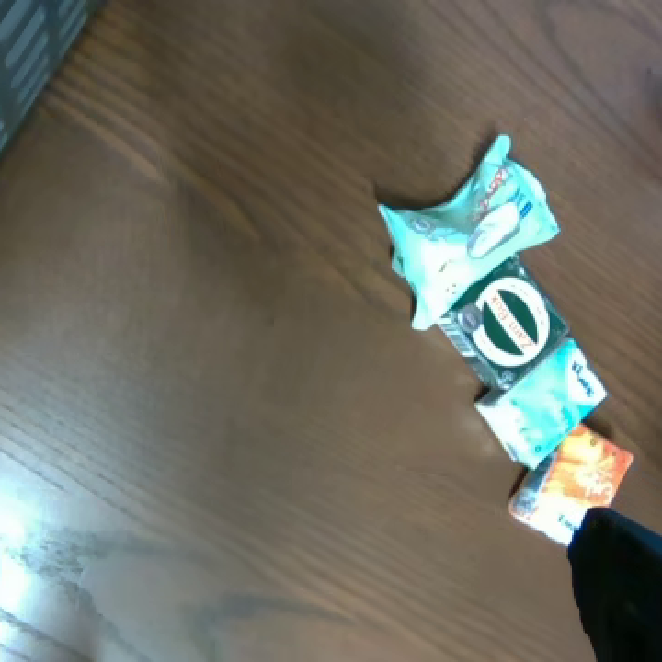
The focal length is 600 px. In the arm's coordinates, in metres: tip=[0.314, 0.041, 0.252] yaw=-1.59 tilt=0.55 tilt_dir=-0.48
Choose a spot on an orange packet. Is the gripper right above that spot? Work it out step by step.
Orange packet: at (574, 480)
Spot straight below the gripper: (157, 403)
Offset right in the picture ≈ 0.260 m
Offset up in the picture ≈ -0.049 m
Picture right, in the arm's axes = (cos(yaw), sin(yaw)) = (cos(-1.59), sin(-1.59)) = (-0.019, -1.000)
Picture up, in the arm's axes = (-sin(yaw), cos(yaw)) = (1.000, -0.019)
Move = offset right * picture right + offset up * picture up = 0.260 * (-0.019, -1.000) + (-0.049) * (1.000, -0.019) = (-0.054, -0.259) m
Goal = tip + move = (0.314, 0.041) + (-0.054, -0.259) = (0.260, -0.218) m
Length of the move = sqrt((-0.054)^2 + (-0.259)^2) = 0.265 m
Lined up (within 0.02 m)? 0.265 >= 0.02, so no
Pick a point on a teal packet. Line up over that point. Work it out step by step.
Teal packet: at (455, 238)
Spot straight below the gripper: (157, 403)
Offset right in the picture ≈ 0.167 m
Offset up in the picture ≈ 0.099 m
Picture right, in the arm's axes = (cos(yaw), sin(yaw)) = (cos(-1.59), sin(-1.59)) = (-0.019, -1.000)
Picture up, in the arm's axes = (-sin(yaw), cos(yaw)) = (1.000, -0.019)
Move = offset right * picture right + offset up * picture up = 0.167 * (-0.019, -1.000) + 0.099 * (1.000, -0.019) = (0.096, -0.169) m
Goal = tip + move = (0.314, 0.041) + (0.096, -0.169) = (0.410, -0.128) m
Length of the move = sqrt(0.096^2 + (-0.169)^2) = 0.194 m
Lined up before the move (within 0.02 m)? 0.194 >= 0.02, so no
